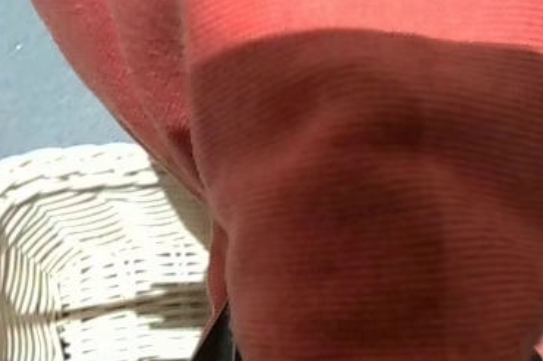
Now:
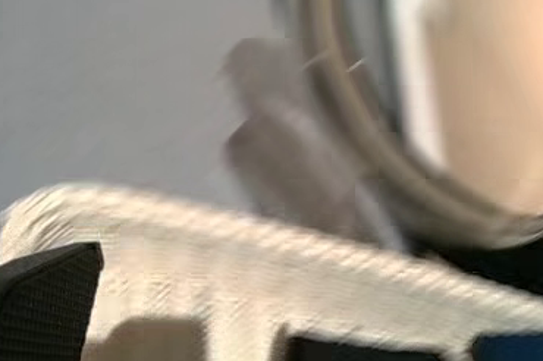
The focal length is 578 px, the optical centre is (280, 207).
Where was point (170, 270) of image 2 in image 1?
[179, 237]
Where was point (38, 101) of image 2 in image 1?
[24, 82]
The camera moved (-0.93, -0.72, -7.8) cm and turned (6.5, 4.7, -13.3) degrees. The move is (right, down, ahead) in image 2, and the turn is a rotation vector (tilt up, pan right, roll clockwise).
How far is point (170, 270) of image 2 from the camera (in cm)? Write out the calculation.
Same point in image 1: (179, 237)
Lens distortion: small
Corrected for the turn = (179, 237) rotated by (-6.5, -4.7, 13.3) degrees = (116, 274)
Shift in x = 116 − 170 = -54 px
Pixels from centre = 116 − 280 = -164 px
Depth = (focal length × move right − pixels from centre × move ahead) ÷ shift = (578 × (-0.93) − (-164) × (-7.8)) ÷ (-54) = (-537.54 − 1279.2) ÷ (-54) = -1816.74 ÷ (-54) = 33.6 cm
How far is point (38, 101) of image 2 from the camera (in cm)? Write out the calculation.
Same point in image 1: (24, 82)
Lens distortion: small
Corrected for the turn = (24, 82) rotated by (-6.5, -4.7, 13.3) degrees = (2, 84)
Shift in x = 2 − 38 = -36 px
Pixels from centre = 2 − 280 = -278 px
Depth = (focal length × move right − pixels from centre × move ahead) ÷ shift = (578 × (-0.93) − (-278) × (-7.8)) ÷ (-36) = (-537.54 − 2168.4) ÷ (-36) = -2705.94 ÷ (-36) = 75.2 cm
